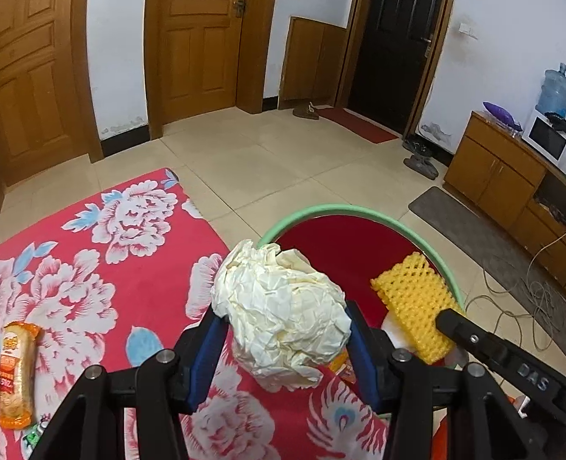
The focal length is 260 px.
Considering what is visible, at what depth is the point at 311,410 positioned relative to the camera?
0.487ft

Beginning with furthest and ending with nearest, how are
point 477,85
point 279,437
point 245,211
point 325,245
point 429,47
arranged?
1. point 429,47
2. point 477,85
3. point 245,211
4. point 325,245
5. point 279,437

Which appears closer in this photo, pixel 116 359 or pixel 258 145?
pixel 116 359

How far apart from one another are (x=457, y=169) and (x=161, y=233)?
1.747 meters

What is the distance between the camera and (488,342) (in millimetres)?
109

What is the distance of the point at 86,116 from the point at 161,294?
5.302 ft

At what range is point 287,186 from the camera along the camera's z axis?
4.314 ft

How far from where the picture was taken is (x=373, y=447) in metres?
0.127

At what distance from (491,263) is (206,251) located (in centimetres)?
146.2

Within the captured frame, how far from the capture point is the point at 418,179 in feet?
5.208

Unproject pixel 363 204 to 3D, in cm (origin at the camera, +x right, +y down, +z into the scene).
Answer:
(40.5, -12.8, 127.6)

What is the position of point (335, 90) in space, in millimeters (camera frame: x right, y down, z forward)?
(542, -1469, 2434)

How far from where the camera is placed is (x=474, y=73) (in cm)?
134.0

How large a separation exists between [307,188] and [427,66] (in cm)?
161.3

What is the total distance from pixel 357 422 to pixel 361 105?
2.822 m

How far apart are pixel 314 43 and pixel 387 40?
0.728 m

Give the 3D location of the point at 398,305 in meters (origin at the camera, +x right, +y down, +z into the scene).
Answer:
(0.085, 0.055, 0.172)

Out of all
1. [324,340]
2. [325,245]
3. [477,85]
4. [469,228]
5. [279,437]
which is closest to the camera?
[324,340]

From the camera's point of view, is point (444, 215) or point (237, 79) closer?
point (444, 215)

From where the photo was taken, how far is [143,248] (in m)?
0.235

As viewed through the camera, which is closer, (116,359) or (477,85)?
(116,359)

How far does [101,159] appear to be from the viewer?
1366 mm

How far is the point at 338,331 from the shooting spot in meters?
0.096
